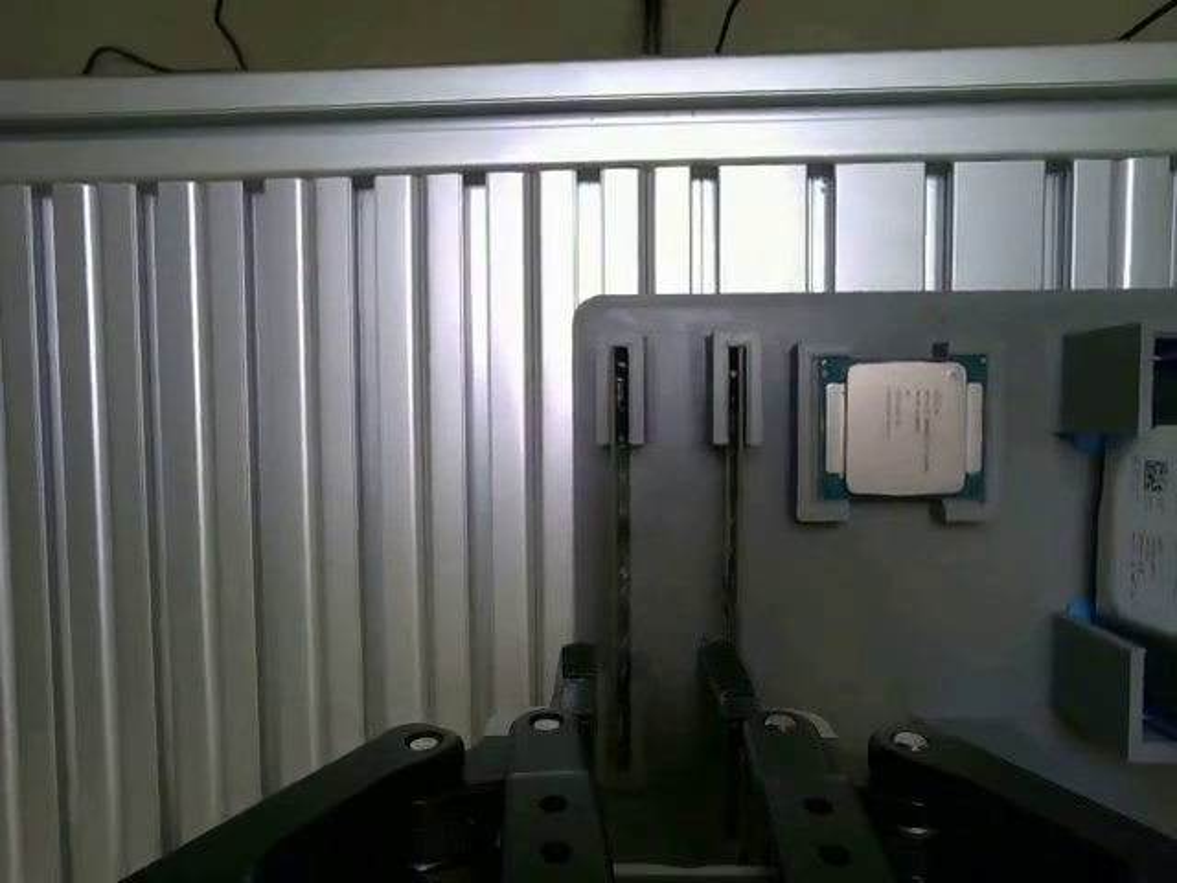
What is the distance between the camera and the ram? I need it in centimeters. Number only.
23.8
Confirm or deny: the processor chip is wider than 6 cm.
no
How far into the scene is the processor chip, counting from the camera? I need it in centimeters. Number only.
22.8
